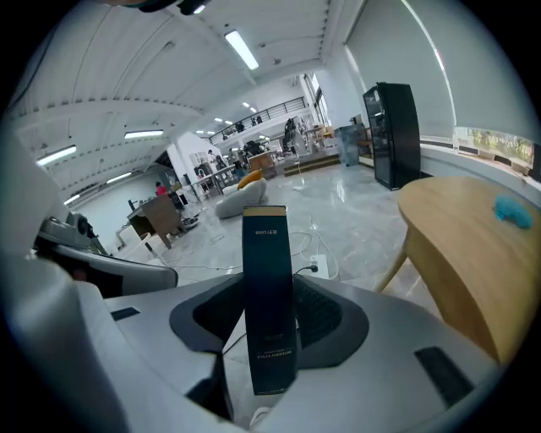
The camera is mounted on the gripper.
- What distance separates the point at (320, 142) from the camera?
A) 4.00 m
B) 7.41 m
- A
- Would you say the point at (192, 185) lies more than 7.7 m from where the camera is?
A) No
B) Yes
- A
- distance the point at (174, 122) and the point at (183, 199)
A) 8.12 m
B) 4.63 m
C) 2.65 m
- C
- How far are the point at (300, 249) and the point at (330, 161) from each other?
A) 8.98 m
B) 2.73 m
C) 1.51 m
D) 4.95 m
- B
- Need depth of the point at (183, 199) from the camera.
A) 4.19 m
B) 2.36 m
- A
- What's the z-distance of the point at (253, 186) from the camera?
A) 0.77 m
B) 1.62 m
C) 3.40 m
D) 7.16 m
- B
- How far does the point at (330, 161) lie from the point of view of this shot?
A) 5.65 m
B) 2.75 m
C) 0.66 m
D) 1.34 m
- B
